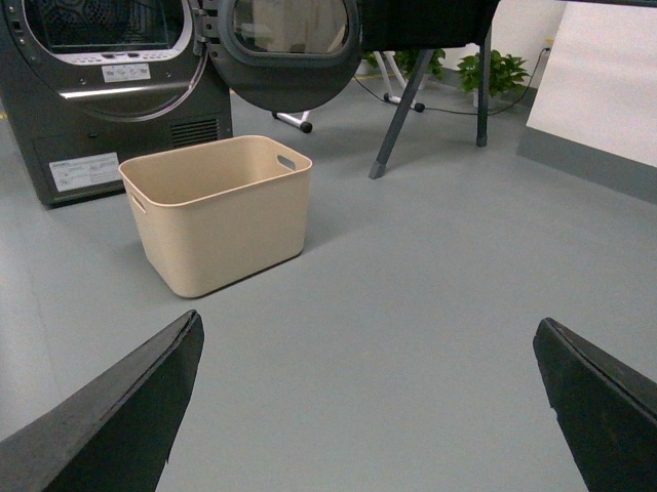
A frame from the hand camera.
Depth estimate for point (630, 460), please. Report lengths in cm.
7.2
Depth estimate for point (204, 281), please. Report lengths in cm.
89.5
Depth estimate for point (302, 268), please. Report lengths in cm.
102.8
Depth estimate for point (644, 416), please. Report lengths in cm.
6.9
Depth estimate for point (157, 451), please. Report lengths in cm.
8.2
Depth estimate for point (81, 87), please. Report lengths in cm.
110.5
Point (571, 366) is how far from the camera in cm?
8.6
